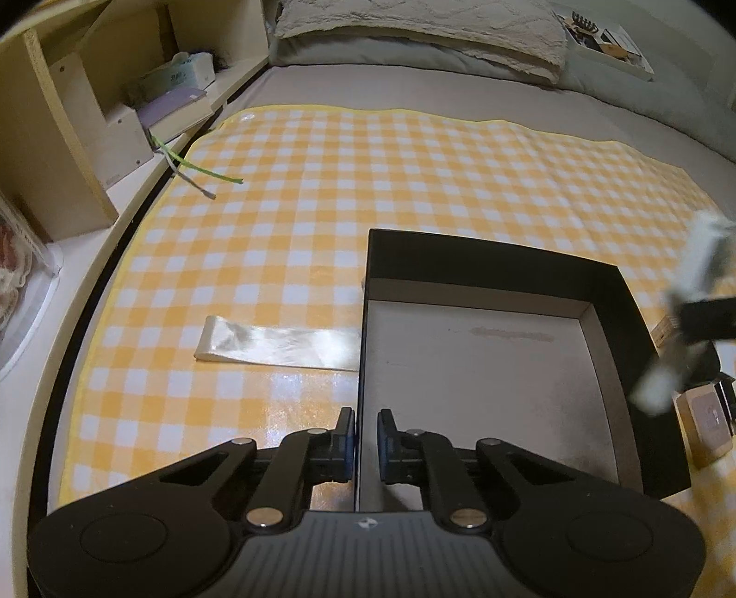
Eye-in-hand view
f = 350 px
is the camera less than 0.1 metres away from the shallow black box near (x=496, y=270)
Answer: nope
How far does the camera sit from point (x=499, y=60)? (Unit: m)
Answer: 0.676 metres
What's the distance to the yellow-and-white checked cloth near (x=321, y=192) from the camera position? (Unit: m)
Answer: 0.358 metres
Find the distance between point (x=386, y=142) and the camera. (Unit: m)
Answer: 0.445 metres
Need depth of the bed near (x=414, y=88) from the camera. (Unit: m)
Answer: 0.607 metres
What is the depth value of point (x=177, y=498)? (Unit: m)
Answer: 0.056 metres
